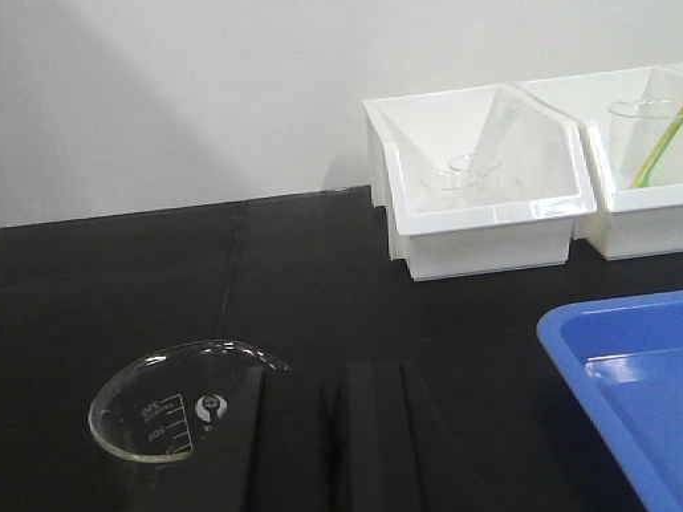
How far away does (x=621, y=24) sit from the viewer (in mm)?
726

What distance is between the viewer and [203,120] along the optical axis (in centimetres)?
74.5

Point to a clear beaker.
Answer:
(162, 411)

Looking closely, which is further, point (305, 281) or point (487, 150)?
point (487, 150)

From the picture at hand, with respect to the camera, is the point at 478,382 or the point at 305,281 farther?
the point at 305,281

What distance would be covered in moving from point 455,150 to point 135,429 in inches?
20.33

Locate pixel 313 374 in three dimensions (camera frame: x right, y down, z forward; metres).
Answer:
(-0.018, 0.080, 0.439)

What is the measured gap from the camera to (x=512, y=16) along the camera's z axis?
28.18 inches

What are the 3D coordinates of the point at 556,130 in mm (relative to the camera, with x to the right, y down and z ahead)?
(176, -102, 535)

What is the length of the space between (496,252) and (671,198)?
5.28 inches

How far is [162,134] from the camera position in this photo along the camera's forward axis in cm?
75.0

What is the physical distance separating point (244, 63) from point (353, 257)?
277 mm

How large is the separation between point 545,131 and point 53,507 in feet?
1.490

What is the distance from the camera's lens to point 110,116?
2.422 feet

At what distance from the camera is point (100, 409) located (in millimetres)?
268

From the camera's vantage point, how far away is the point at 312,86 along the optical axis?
2.414 feet

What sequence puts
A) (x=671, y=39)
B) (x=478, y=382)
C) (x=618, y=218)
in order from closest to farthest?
(x=478, y=382)
(x=618, y=218)
(x=671, y=39)

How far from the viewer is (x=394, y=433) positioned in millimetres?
91
